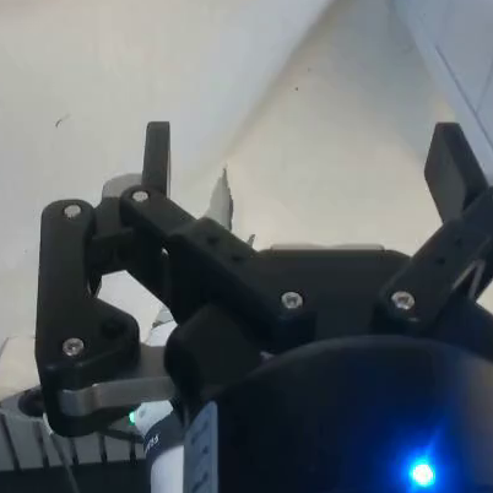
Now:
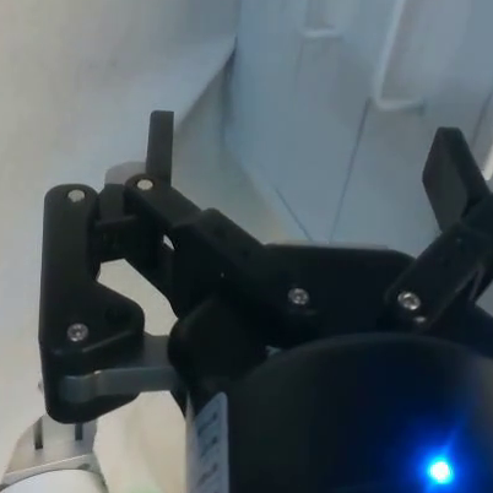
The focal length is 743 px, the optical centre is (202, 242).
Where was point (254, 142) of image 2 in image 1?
[421, 2]
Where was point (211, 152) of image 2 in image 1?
[378, 16]
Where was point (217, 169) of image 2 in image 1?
[383, 35]
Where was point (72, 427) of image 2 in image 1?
hidden
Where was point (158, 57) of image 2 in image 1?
out of view
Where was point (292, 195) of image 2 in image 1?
[450, 53]
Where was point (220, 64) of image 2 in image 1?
out of view
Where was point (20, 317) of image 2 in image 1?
[181, 165]
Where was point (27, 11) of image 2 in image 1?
out of view
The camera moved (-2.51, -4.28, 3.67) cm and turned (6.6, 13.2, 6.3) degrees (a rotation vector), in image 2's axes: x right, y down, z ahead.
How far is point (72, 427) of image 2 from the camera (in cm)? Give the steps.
In image 1: hidden, so can't triangulate
Estimated depth ≈ 74.6 cm
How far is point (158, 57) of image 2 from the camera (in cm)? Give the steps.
In image 1: out of view, so can't triangulate
Estimated depth ≈ 51.1 cm
